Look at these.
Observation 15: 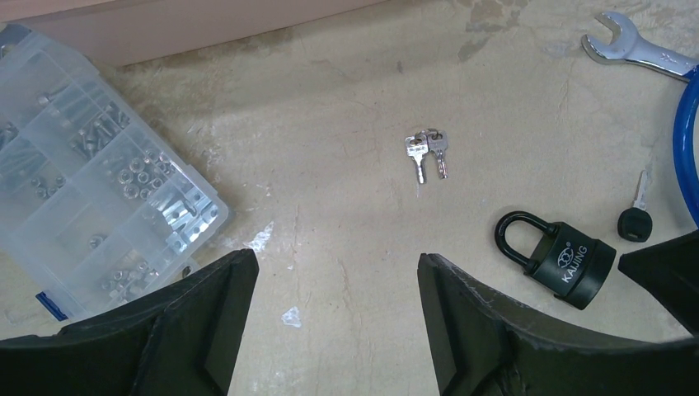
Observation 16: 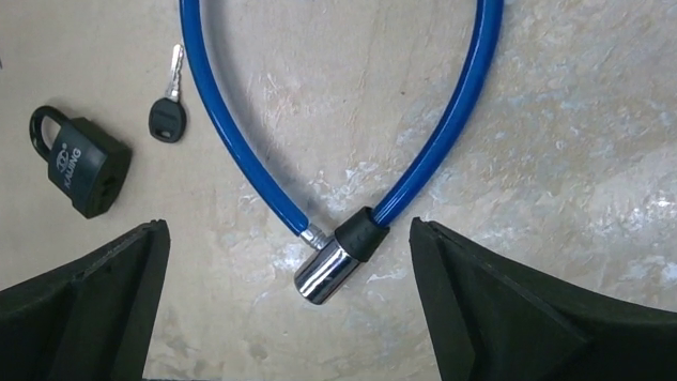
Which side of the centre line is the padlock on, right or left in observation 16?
left
